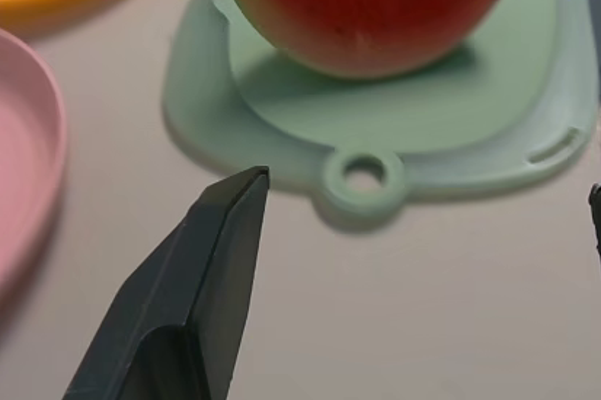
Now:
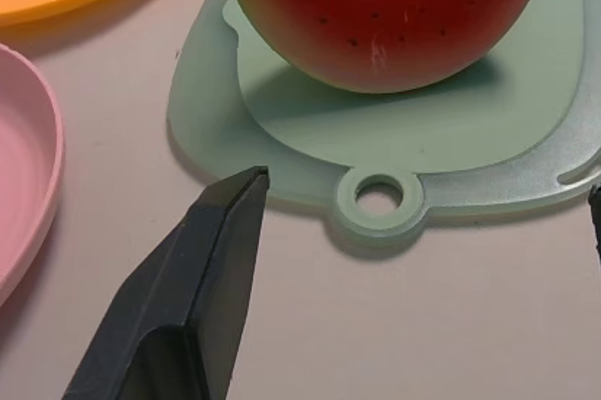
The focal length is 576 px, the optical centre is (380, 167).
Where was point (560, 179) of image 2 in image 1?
[530, 158]
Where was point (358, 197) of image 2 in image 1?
[345, 176]
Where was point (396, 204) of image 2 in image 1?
[380, 182]
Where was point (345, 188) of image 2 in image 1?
[332, 167]
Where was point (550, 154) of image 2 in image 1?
[522, 136]
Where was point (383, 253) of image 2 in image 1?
[368, 228]
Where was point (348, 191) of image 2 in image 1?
[335, 170]
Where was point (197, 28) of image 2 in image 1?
[188, 13]
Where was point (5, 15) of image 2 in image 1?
[0, 0]
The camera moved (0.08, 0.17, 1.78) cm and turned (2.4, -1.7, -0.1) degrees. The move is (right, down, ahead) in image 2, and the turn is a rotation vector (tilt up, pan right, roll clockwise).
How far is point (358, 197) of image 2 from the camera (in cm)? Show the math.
Match in image 1: (345, 176)
Lens distortion: small
With the camera's turn undone = (345, 176) rotated by (-2.4, 1.7, 0.1) degrees = (362, 200)
Disparity in x = 362 - 358 = 4 px, too small to triangulate
Depth by eye ≈ 22.0 cm
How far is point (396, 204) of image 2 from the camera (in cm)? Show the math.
Match in image 1: (380, 182)
Lens distortion: small
With the camera's turn undone = (380, 182) rotated by (-2.4, 1.7, 0.1) degrees = (397, 206)
Disparity in y = 206 - 204 = 2 px, too small to triangulate
Depth by eye ≈ 21.7 cm
